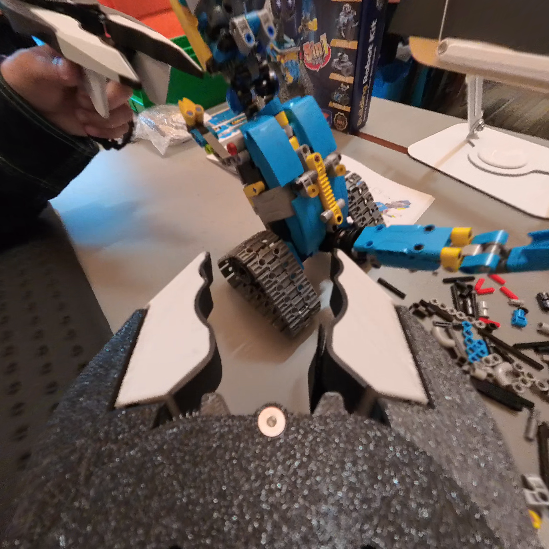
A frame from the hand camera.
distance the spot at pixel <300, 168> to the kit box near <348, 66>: 34.0cm.
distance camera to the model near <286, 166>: 15.9cm.
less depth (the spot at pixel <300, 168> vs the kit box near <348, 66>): The spot at pixel <300, 168>.
